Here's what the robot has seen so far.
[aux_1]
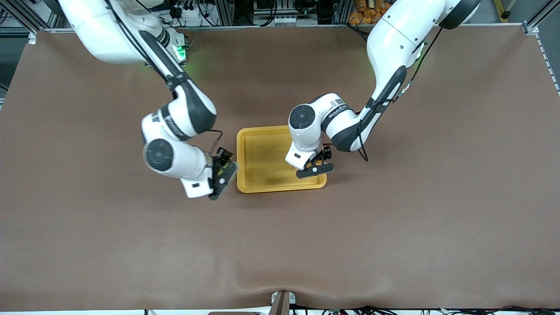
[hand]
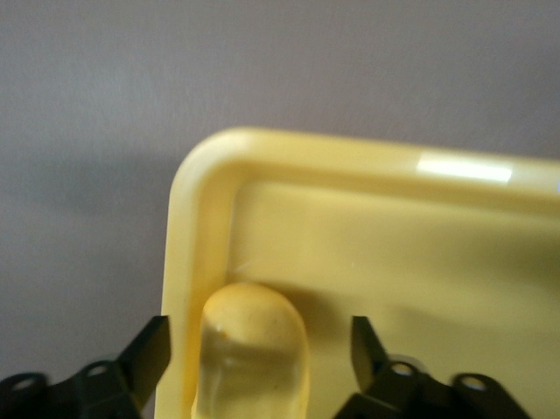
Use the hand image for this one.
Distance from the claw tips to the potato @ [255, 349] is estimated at 9 millimeters.
